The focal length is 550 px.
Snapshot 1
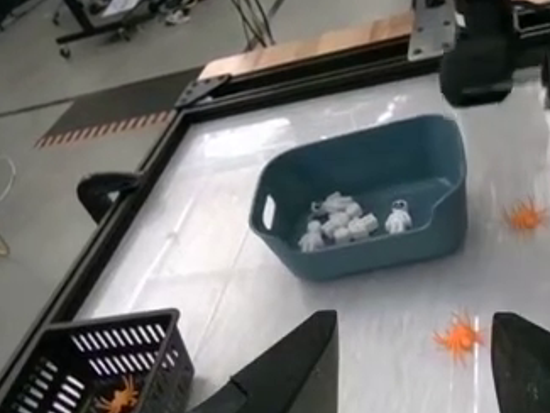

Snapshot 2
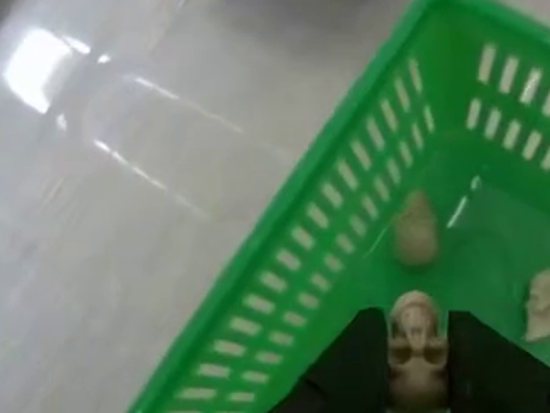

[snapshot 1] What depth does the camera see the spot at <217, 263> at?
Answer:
472 mm.
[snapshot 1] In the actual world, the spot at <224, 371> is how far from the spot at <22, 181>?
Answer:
2901 mm.
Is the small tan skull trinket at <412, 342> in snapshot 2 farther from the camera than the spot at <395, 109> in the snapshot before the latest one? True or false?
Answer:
False.
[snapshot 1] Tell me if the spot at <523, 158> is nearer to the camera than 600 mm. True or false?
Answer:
True.
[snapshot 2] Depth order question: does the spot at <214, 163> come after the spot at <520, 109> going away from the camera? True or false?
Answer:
True.
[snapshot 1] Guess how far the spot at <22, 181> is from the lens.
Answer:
3005 mm.
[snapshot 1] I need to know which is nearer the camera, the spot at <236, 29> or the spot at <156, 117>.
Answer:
The spot at <156, 117>.
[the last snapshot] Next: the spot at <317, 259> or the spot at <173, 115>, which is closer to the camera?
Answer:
The spot at <317, 259>.
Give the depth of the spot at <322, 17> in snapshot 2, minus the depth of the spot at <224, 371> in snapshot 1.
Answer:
-165 mm.
